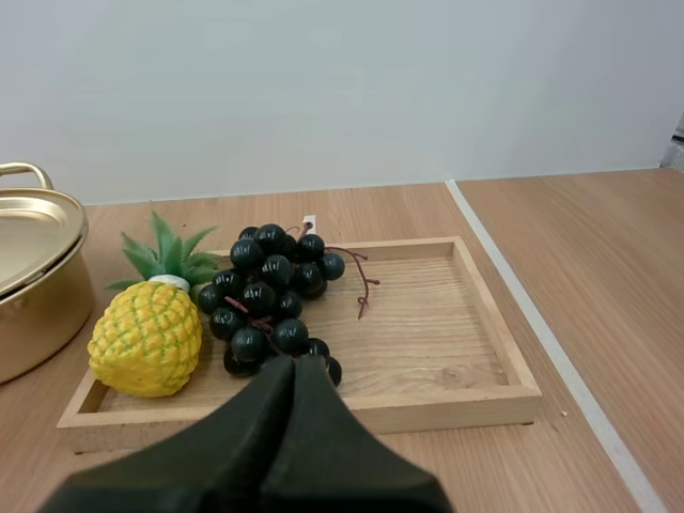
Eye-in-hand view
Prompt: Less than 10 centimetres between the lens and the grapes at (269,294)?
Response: No.

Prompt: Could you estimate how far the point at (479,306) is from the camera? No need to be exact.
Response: 29 centimetres.

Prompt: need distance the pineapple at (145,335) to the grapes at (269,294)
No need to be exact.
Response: 7 centimetres.

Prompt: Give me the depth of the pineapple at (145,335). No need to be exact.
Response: 22 centimetres.

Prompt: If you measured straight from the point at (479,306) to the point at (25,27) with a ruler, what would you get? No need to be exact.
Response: 46 centimetres.

